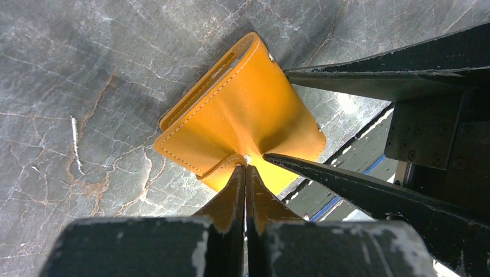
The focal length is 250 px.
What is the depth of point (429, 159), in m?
0.127
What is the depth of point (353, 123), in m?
0.223
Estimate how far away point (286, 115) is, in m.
0.154
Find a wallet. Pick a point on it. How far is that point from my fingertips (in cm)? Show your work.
Where the fingertips would meet: pixel (245, 170), depth ≈ 14.9 cm
Wallet: pixel (240, 118), depth ≈ 13.8 cm
Forward = object depth - fingertip depth = 13.8 - 14.9 = -1.1 cm
Right of the fingertips ≈ -0.3 cm
Down from the fingertips ≈ -3.0 cm
Total distance = √(forward² + right² + down²) = √((-1.1)² + (-0.3)² + (-3.0)²) = 3.2 cm
